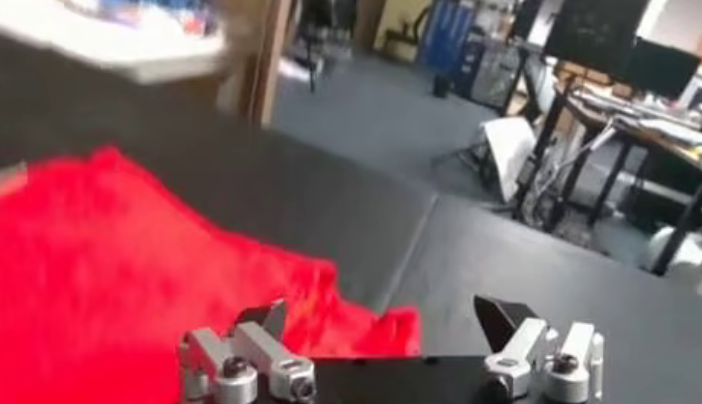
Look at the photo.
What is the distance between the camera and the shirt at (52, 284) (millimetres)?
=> Roughly 261 millimetres.
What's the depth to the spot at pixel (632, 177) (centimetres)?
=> I'd say 355.3 centimetres.
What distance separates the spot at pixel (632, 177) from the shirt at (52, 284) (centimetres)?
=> That's roughly 395.5 centimetres.
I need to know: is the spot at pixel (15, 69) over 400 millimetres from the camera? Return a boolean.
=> true
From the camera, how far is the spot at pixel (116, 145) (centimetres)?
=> 46.7 centimetres or so.
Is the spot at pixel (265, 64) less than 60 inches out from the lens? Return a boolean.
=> true
